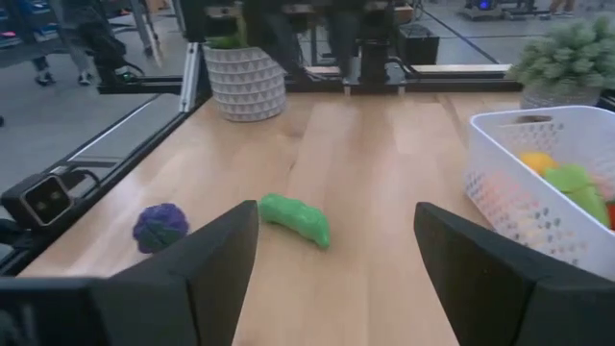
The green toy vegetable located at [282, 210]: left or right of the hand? left
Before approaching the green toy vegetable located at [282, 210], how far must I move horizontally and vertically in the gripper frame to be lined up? left 35 mm and down 92 mm
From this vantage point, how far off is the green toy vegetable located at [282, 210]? 314 mm
